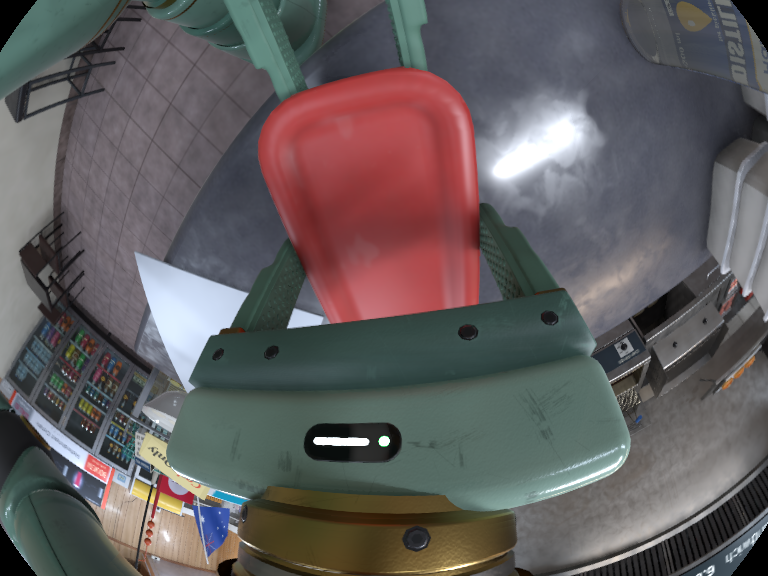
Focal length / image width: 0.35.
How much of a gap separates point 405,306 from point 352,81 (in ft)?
0.419

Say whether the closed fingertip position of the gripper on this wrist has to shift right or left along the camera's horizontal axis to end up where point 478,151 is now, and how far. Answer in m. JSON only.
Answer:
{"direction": "right", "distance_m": 0.063}

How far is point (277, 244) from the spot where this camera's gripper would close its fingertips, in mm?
112

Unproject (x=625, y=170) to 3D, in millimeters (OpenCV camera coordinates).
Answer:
(206, -100, 151)

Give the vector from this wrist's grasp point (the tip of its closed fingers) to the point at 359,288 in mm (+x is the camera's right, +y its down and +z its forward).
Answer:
(-16, 31, 11)

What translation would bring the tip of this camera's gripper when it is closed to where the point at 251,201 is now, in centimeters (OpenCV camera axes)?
(-10.6, -3.7, 3.9)

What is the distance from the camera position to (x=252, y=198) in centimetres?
18.7

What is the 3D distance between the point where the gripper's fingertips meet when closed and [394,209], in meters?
0.024

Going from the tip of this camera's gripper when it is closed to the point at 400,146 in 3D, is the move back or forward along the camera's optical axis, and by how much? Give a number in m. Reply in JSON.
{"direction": "back", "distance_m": 0.043}

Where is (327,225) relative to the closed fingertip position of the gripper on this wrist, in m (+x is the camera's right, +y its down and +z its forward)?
(-0.030, -0.001, -0.017)

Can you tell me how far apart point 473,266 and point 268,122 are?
125 mm

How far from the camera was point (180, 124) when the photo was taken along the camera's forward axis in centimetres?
106.0

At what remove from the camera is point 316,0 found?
58.2 cm

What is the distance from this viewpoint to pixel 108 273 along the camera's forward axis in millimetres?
1798

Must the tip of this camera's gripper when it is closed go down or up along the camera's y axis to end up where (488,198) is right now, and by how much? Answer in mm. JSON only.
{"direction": "up", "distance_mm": 36}

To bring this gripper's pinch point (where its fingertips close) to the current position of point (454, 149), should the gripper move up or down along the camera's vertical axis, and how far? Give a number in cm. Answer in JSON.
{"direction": "up", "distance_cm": 2.8}

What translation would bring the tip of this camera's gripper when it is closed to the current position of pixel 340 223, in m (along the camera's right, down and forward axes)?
(-0.023, -0.002, -0.017)

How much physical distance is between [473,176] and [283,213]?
91mm

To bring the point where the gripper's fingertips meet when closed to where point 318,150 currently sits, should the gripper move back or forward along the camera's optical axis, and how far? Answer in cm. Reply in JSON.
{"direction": "back", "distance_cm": 4.2}

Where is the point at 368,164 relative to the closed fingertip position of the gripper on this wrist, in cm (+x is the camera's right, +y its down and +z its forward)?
(-0.8, -2.4, -3.7)
